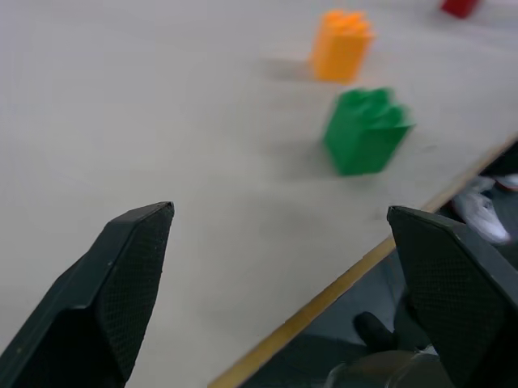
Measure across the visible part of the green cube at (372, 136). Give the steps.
Physical size ≈ 4.3 cm
Opposite edges: (334, 110), (394, 151)
Size in pixels = √((394 - 334)² + (151 - 110)²) = 73 px
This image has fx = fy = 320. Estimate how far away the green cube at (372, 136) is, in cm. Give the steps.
Distance from the camera = focal length × physical size / size in pixels = 320 × 4.3 / 73 = 18.8 cm
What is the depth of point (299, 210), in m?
0.167
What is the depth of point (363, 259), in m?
0.154
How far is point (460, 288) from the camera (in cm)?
6.8
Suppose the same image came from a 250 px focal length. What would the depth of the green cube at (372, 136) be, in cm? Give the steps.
Distance from the camera = focal length × physical size / size in pixels = 250 × 4.3 / 73 = 14.7 cm
